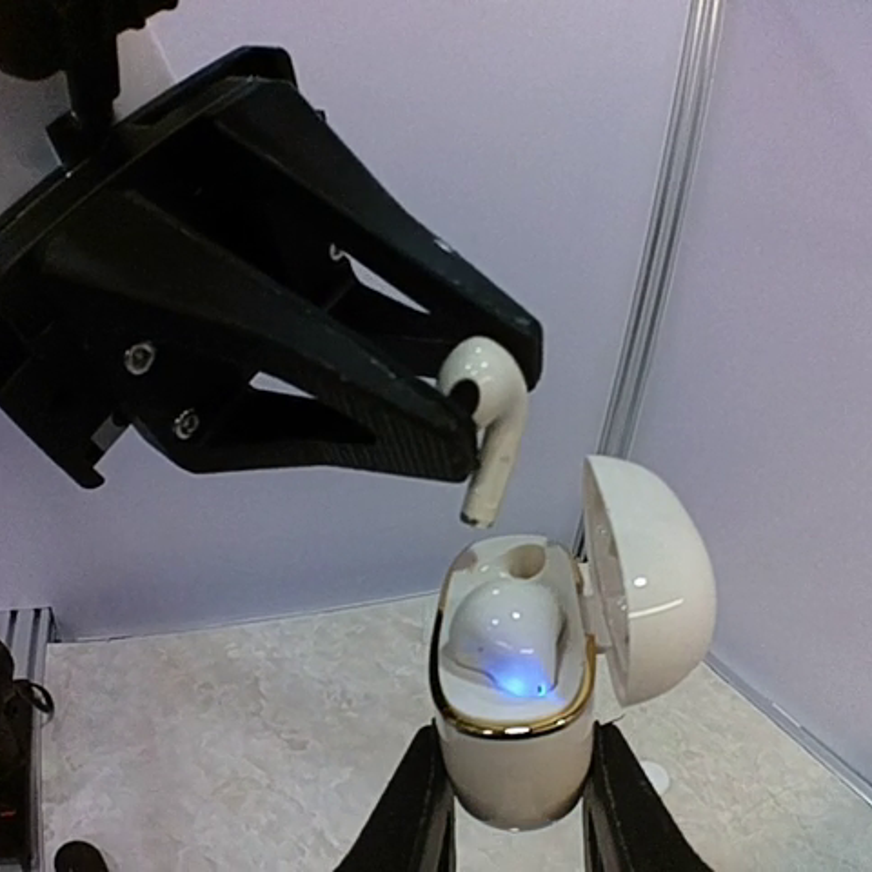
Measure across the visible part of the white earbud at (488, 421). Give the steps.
Real size ≈ 2.6 cm
Edge pixels: (473, 338), (503, 497)
Size in the image = √((503 - 473)² + (497 - 338)²) = 162 px
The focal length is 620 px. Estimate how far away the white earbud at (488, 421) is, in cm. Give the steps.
Depth = focal length × real size / size in the image = 620 × 2.6 / 162 = 10.0 cm
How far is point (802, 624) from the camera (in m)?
0.615
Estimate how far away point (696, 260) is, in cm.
72.5
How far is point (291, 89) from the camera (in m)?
0.105
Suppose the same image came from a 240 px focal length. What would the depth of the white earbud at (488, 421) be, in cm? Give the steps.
Depth = focal length × real size / size in the image = 240 × 2.6 / 162 = 3.9 cm
